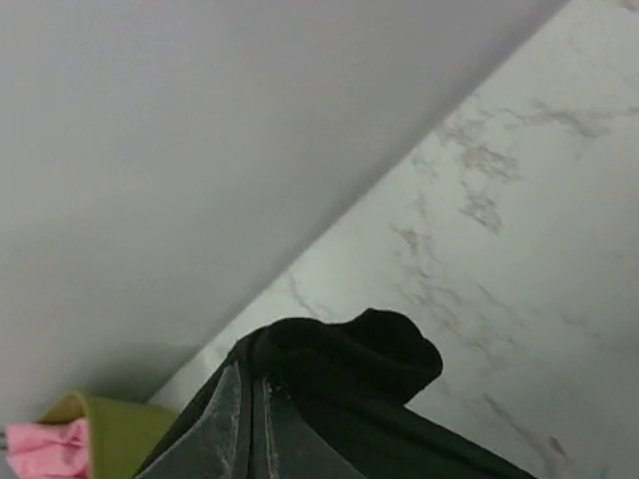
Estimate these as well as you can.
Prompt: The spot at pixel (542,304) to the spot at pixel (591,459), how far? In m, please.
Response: 0.124 m

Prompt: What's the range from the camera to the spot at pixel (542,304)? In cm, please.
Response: 51.8 cm

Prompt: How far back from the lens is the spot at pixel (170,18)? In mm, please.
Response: 470 mm

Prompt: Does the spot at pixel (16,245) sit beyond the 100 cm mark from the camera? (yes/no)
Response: no

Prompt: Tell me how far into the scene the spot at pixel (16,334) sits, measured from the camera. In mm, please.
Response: 725 mm

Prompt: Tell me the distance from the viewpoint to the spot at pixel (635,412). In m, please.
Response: 0.449 m

